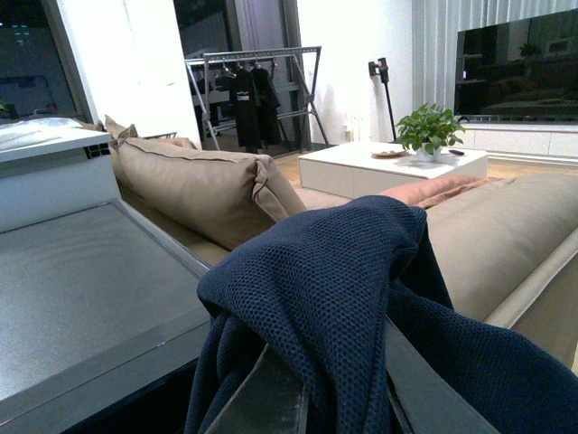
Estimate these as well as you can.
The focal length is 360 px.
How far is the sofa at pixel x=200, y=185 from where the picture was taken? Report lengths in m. 0.689
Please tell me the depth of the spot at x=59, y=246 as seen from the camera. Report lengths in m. 0.449
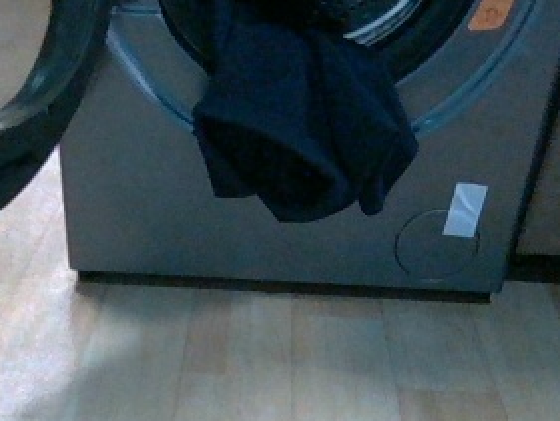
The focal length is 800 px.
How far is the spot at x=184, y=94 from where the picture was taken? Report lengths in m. 0.980
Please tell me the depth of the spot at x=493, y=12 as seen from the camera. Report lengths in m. 0.941
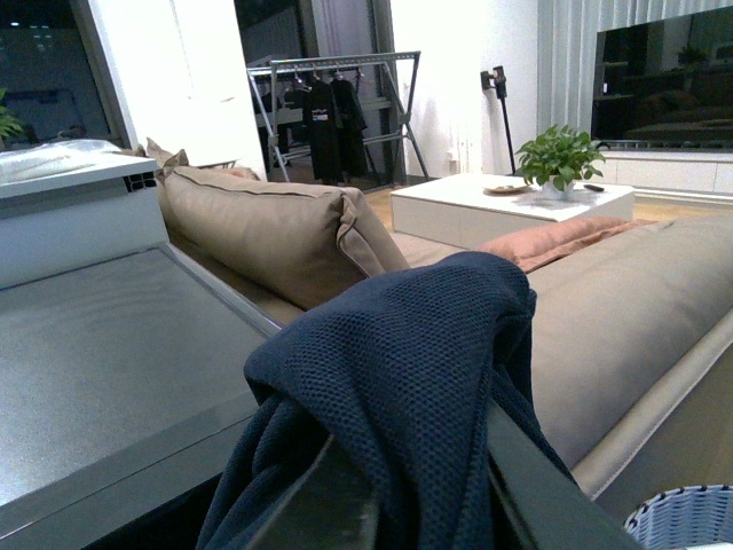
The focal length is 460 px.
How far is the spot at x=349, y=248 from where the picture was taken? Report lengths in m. 0.623
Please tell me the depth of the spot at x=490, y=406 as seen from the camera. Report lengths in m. 0.076
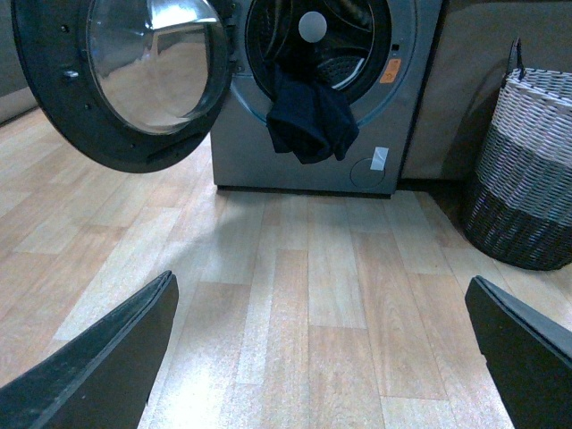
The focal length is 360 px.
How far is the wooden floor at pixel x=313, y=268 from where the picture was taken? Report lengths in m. 0.923
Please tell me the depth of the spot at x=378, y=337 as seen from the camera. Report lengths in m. 0.756
